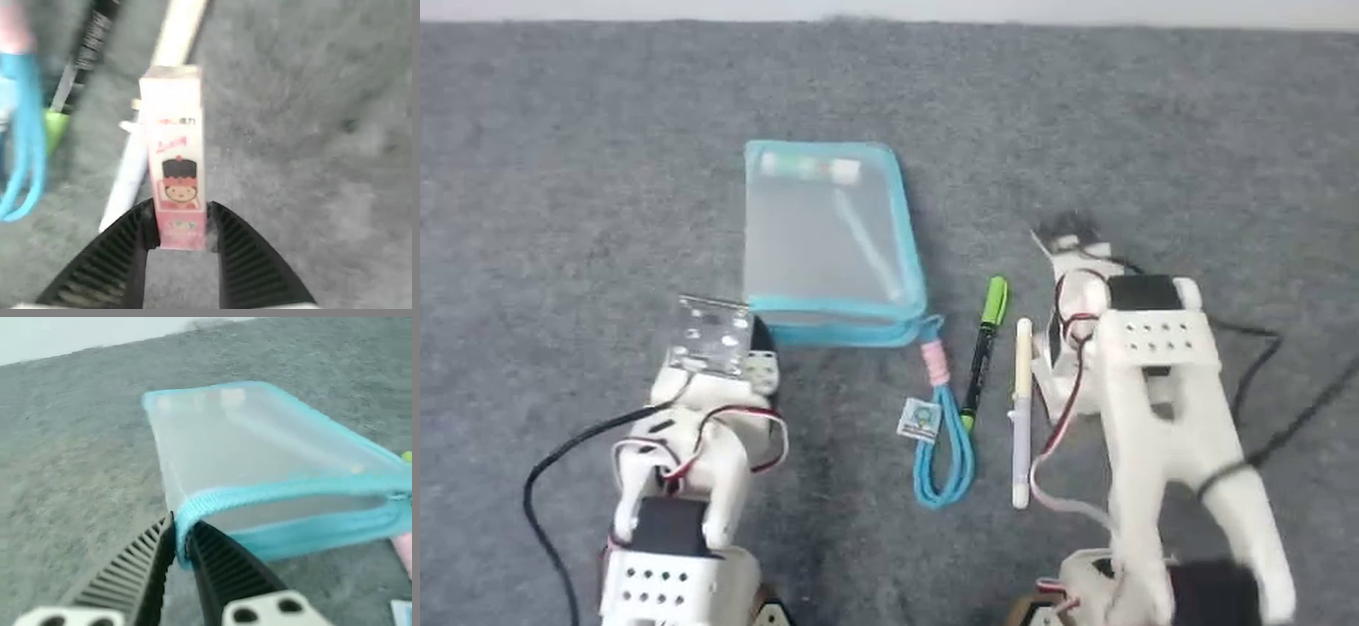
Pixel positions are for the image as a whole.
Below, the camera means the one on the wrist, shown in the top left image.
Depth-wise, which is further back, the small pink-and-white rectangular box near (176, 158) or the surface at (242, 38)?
surface at (242, 38)
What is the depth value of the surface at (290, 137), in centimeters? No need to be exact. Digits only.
16
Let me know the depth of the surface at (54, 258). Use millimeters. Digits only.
198
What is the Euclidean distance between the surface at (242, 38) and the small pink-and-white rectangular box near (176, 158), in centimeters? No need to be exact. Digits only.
7
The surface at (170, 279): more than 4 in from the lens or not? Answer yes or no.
Yes.
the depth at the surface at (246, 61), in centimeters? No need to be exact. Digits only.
15
